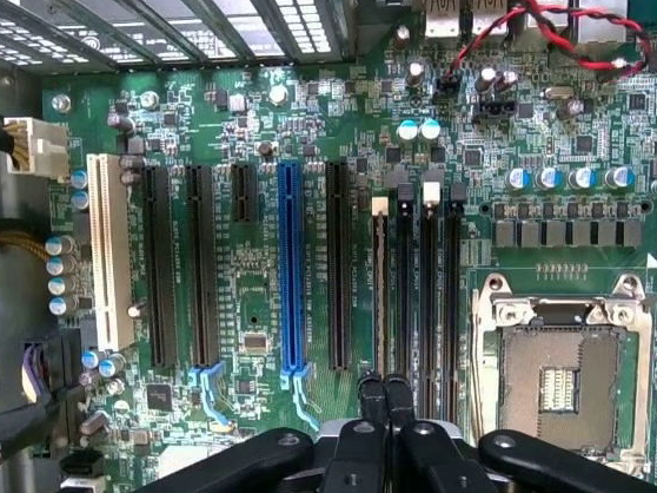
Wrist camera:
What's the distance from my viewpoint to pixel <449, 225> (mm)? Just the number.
195
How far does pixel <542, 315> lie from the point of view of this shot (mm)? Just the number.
197
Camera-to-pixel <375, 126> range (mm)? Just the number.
201
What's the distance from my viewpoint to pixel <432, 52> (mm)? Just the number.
195
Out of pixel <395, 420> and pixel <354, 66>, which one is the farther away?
pixel <354, 66>
